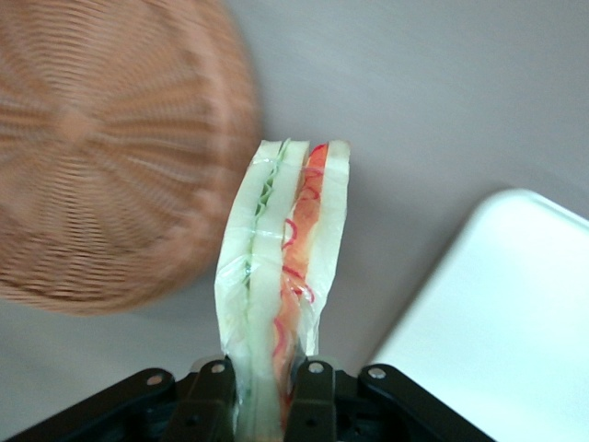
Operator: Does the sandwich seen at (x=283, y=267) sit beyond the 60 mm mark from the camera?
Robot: Yep
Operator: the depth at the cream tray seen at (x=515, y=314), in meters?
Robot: Close to 0.31 m.
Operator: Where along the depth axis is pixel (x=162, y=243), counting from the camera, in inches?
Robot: 12 in.
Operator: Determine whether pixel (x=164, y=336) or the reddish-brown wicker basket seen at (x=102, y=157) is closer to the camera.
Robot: It's the reddish-brown wicker basket seen at (x=102, y=157).
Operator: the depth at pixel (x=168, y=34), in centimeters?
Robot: About 26 cm from the camera.
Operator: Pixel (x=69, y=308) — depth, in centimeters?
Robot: That's 28 cm.
